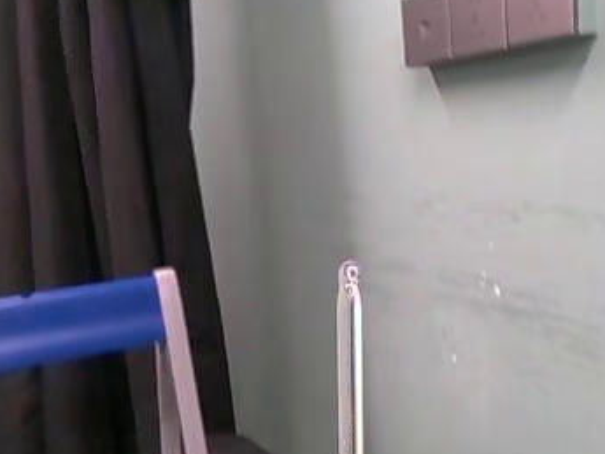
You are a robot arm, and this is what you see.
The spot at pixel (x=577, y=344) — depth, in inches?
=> 30.5 in or so.
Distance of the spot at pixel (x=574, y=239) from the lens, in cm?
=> Roughly 76.5 cm.
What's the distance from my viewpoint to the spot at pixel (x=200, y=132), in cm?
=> Roughly 158.9 cm from the viewpoint.
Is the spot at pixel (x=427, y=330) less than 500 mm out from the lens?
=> no
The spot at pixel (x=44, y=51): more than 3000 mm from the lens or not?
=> no
